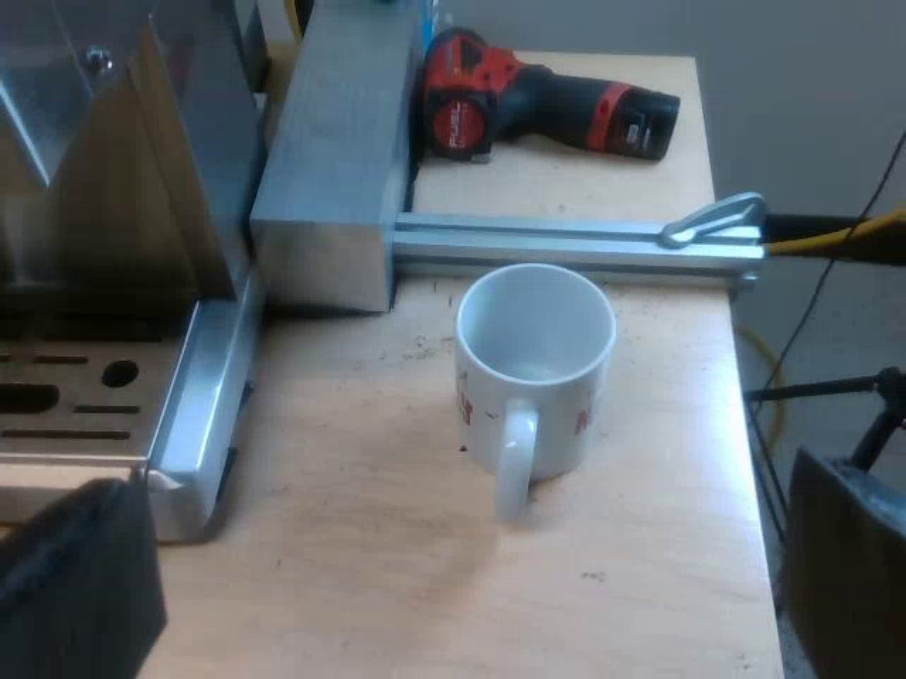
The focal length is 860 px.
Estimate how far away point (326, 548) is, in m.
0.465
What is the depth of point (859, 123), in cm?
116.7
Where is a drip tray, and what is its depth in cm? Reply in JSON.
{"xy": [85, 396], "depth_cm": 45.5}
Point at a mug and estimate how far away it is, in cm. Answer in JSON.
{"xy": [535, 368], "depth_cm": 51.5}
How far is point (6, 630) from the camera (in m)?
0.071
